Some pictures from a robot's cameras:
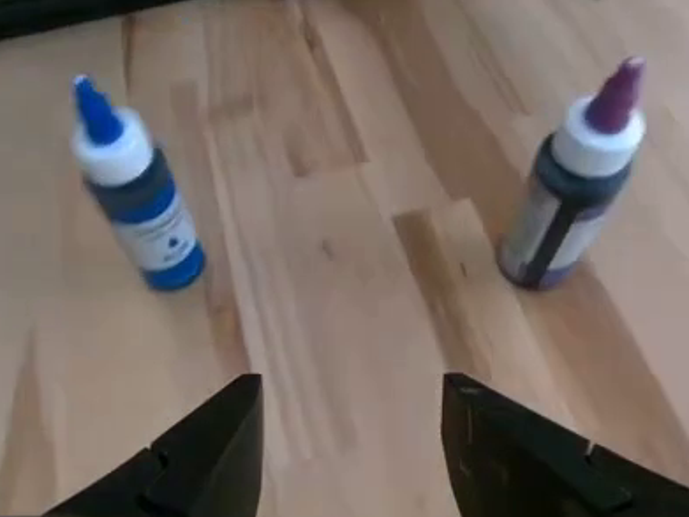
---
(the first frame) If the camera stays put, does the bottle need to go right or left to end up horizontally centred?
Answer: right
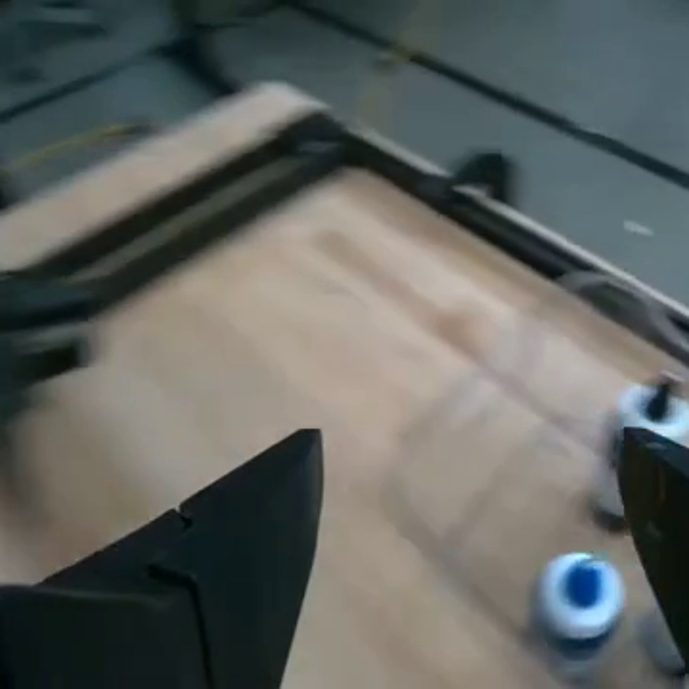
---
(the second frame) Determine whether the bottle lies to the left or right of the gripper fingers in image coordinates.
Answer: right
